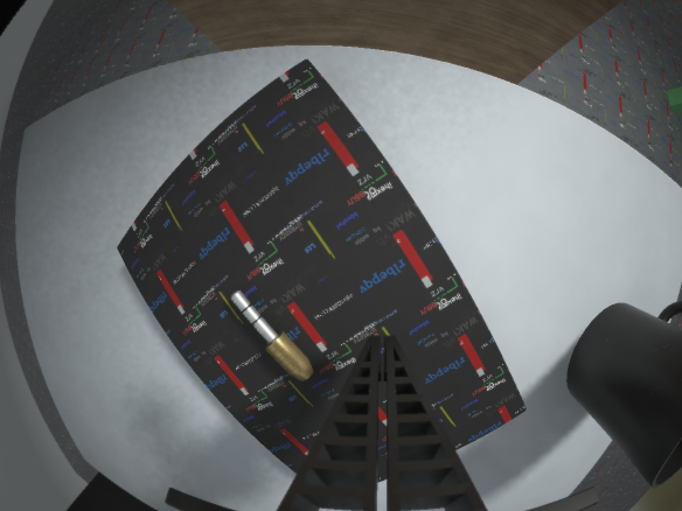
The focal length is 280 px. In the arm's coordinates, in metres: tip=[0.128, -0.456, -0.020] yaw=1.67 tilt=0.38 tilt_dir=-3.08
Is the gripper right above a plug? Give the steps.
Plug: at (277, 343)
Spot straight below the gripper: (381, 320)
Error right in the picture: about -0.049 m
Error up in the picture: about -0.007 m
Picture right, in the arm's axes = (cos(yaw), sin(yaw)) = (cos(1.67), sin(1.67)) = (-0.099, 0.995)
Picture up, in the arm's axes = (-sin(yaw), cos(yaw)) = (-0.995, -0.099)
Move = error right * picture right + error up * picture up = -0.049 * (-0.099, 0.995) + (-0.007) * (-0.995, -0.099) = (0.012, -0.048) m
New position = tip + move = (0.128, -0.456) + (0.012, -0.048) = (0.140, -0.504) m
Distance to move = sqrt(0.012^2 + (-0.048)^2) = 0.049 m
Lined up (within 0.02 m)? 0.049 >= 0.02, so no
